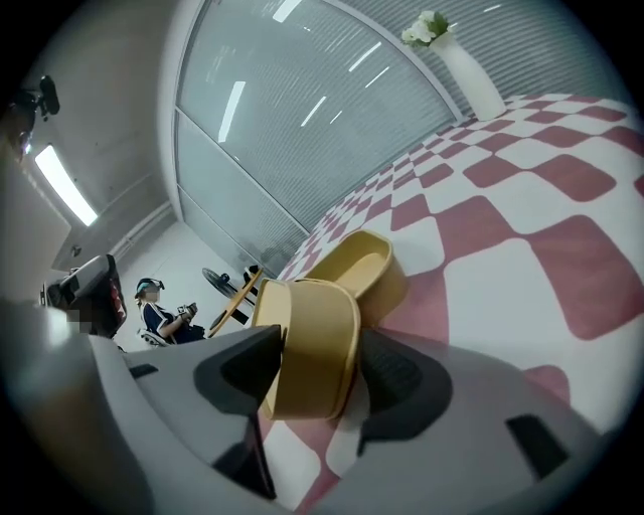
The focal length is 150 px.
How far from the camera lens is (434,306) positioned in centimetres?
9.7

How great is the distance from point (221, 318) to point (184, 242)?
214.3 cm

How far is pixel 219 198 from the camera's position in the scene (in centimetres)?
129.6

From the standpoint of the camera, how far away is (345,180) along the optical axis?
2.470 ft

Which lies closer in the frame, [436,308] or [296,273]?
[436,308]

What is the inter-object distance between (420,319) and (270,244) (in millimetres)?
1528

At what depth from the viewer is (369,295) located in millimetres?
117

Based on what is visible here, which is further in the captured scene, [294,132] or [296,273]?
[294,132]

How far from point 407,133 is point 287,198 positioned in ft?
2.583

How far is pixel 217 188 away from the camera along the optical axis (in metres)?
1.206

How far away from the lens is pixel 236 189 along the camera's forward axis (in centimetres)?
111.5

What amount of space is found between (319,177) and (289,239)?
64.9 cm

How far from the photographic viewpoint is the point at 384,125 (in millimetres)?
494

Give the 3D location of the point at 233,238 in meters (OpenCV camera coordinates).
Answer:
(-1.110, -0.188, 1.768)

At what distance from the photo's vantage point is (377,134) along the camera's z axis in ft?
1.753

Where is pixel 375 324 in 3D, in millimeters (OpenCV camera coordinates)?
(48, 63, 124)

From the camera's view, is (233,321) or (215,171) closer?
(215,171)

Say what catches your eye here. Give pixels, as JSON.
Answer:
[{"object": "tan container", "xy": [331, 312]}]
